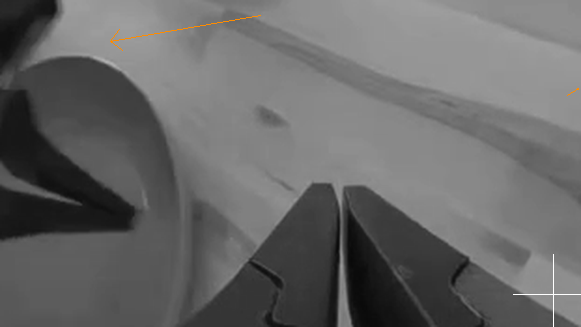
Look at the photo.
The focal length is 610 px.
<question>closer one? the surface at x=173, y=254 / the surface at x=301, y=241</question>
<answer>The surface at x=301, y=241</answer>
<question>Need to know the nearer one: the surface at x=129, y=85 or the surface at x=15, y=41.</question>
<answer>The surface at x=15, y=41</answer>
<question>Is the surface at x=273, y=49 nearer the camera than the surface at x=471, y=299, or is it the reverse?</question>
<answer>The surface at x=471, y=299</answer>
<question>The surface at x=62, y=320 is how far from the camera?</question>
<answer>Roughly 387 mm</answer>
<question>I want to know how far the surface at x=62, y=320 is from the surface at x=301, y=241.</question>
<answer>Roughly 347 mm</answer>
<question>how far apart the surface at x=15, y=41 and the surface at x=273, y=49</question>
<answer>Roughly 136 mm</answer>
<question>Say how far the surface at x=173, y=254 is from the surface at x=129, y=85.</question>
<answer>Roughly 103 mm</answer>
